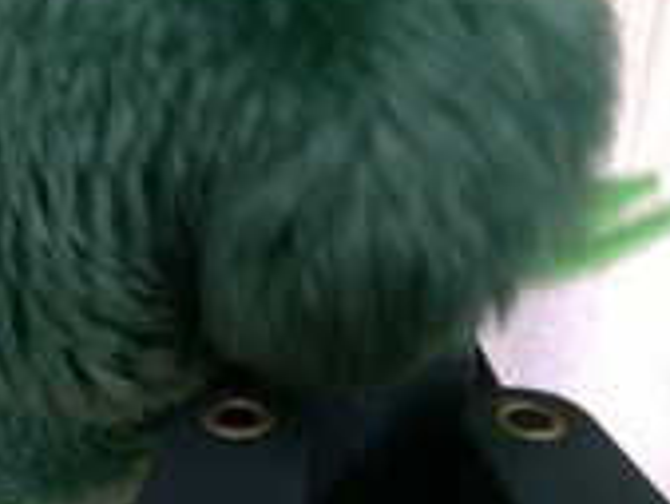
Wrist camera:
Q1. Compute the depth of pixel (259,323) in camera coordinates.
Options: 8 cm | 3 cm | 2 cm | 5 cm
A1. 8 cm

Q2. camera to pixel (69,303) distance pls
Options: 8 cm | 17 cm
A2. 8 cm

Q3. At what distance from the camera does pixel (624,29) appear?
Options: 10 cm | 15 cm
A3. 15 cm

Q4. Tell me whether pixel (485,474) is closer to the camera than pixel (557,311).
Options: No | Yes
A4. Yes

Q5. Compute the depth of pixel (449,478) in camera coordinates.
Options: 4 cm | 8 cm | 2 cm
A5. 8 cm

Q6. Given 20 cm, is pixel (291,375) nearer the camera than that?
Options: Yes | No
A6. Yes

